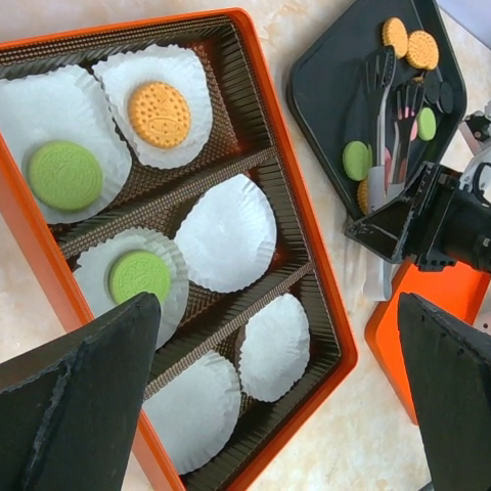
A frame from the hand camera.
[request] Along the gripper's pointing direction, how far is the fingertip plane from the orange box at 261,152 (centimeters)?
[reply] 20.0 cm
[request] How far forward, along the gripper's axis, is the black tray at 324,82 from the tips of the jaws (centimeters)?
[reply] 35.8 cm
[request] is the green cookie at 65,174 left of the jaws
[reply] Yes
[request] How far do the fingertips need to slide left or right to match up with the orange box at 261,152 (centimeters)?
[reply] Left: 1.2 cm
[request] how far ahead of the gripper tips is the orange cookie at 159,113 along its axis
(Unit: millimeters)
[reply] 199 mm
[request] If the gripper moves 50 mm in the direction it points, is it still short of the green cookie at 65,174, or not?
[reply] Yes
